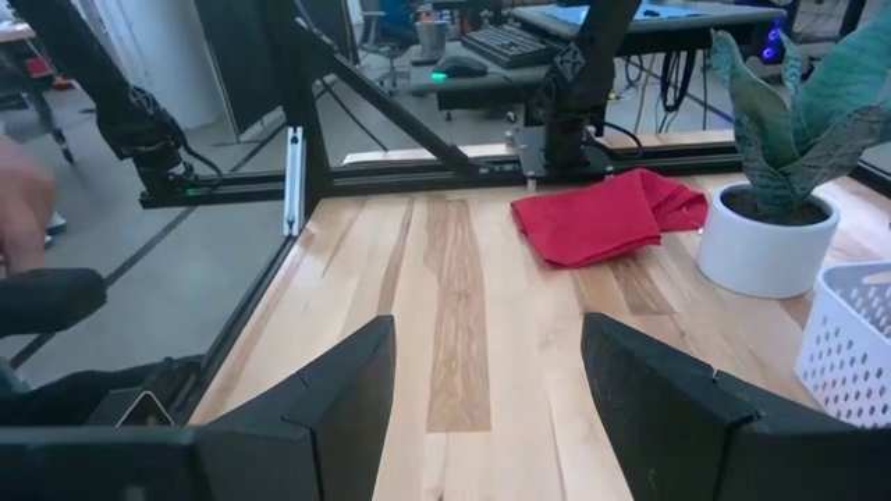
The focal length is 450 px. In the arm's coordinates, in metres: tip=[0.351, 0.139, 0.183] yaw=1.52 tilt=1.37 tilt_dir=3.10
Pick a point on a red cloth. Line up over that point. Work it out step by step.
Red cloth: pixel (592, 223)
Where the gripper would land: below the picture
Gap right in the picture ≈ 0.144 m
Gap up in the picture ≈ 0.368 m
Picture right, in the arm's axes = (cos(yaw), sin(yaw)) = (cos(1.52), sin(1.52)) = (0.051, 0.999)
Picture up, in the arm's axes = (-sin(yaw), cos(yaw)) = (-0.999, 0.051)
Move = gap right × picture right + gap up × picture up = 0.144 × (0.051, 0.999) + 0.368 × (-0.999, 0.051) = (-0.360, 0.163) m
Target = tip + move = (0.351, 0.139) + (-0.360, 0.163) = (-0.009, 0.302) m
Distance to move = √((-0.360)² + 0.163²) = 0.395 m
Lined up to begin with (within 0.02 m)? 0.395 ≥ 0.02, so no
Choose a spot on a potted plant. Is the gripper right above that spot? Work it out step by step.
Potted plant: pixel (802, 139)
Where the gripper would land: below the picture
Gap right in the picture ≈ 0.278 m
Gap up in the picture ≈ 0.279 m
Picture right, in the arm's axes = (cos(yaw), sin(yaw)) = (cos(1.52), sin(1.52)) = (0.051, 0.999)
Picture up, in the arm's axes = (-sin(yaw), cos(yaw)) = (-0.999, 0.051)
Move = gap right × picture right + gap up × picture up = 0.278 × (0.051, 0.999) + 0.279 × (-0.999, 0.051) = (-0.265, 0.292) m
Target = tip + move = (0.351, 0.139) + (-0.265, 0.292) = (0.086, 0.431) m
Distance to move = √((-0.265)² + 0.292²) = 0.394 m
Lined up (within 0.02 m)? 0.394 ≥ 0.02, so no
